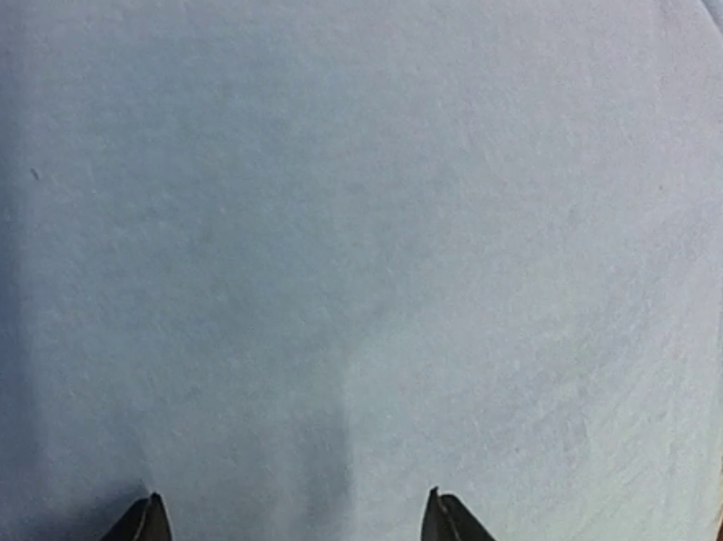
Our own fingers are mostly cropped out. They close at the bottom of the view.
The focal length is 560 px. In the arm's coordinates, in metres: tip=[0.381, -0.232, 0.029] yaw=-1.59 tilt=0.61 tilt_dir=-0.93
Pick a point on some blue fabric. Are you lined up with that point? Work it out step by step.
Blue fabric: pixel (286, 183)
Spot straight below the gripper: (250, 481)
Gap right in the picture ≈ 0.010 m
Gap up in the picture ≈ 0.062 m
Picture right, in the arm's axes = (cos(yaw), sin(yaw)) = (cos(-1.59), sin(-1.59)) = (-0.019, -1.000)
Picture up, in the arm's axes = (-sin(yaw), cos(yaw)) = (1.000, -0.019)
Move = gap right · picture right + gap up · picture up = 0.010 · (-0.019, -1.000) + 0.062 · (1.000, -0.019) = (0.062, -0.011) m
Target = tip + move = (0.381, -0.232) + (0.062, -0.011) = (0.443, -0.243) m
Length of the move = √(0.062² + (-0.011)²) = 0.063 m
Lined up (within 0.02 m)? 0.063 ≥ 0.02, so no
